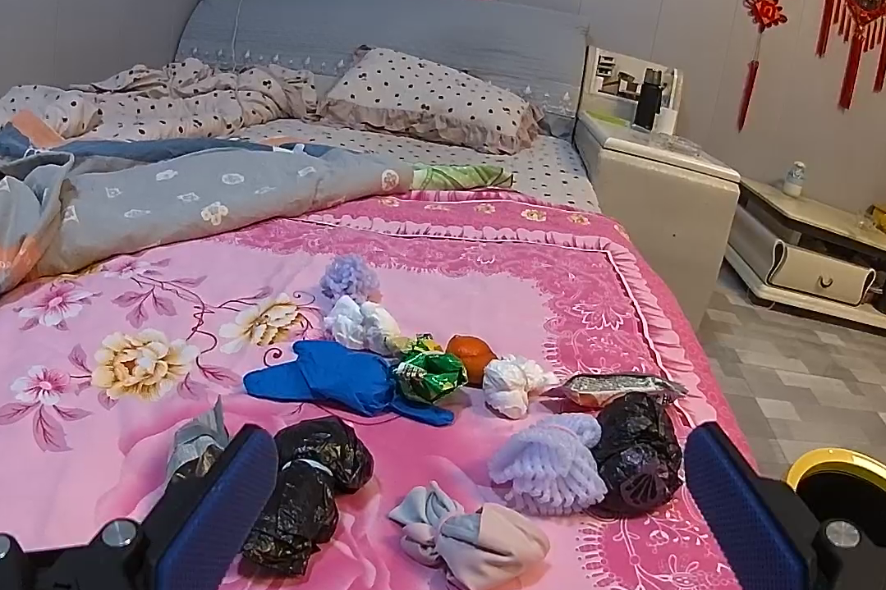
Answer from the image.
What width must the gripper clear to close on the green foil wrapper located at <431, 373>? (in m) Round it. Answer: about 0.05 m
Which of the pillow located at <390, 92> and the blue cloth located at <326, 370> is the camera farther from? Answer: the pillow
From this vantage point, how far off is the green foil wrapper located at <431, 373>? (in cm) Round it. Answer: about 39 cm
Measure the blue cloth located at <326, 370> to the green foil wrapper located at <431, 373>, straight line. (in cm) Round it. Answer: about 9 cm
